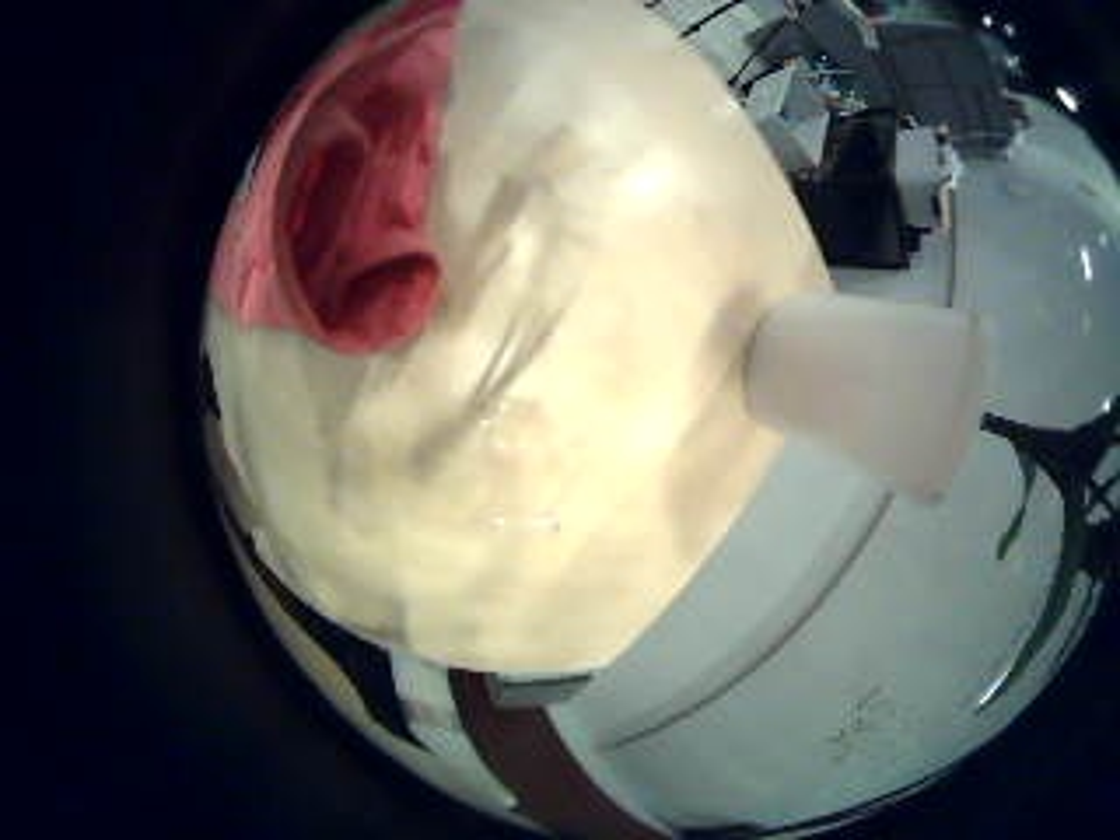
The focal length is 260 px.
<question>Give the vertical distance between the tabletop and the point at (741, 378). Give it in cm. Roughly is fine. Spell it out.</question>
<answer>zero centimetres</answer>
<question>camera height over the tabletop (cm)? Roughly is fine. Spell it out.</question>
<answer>seventeen centimetres</answer>
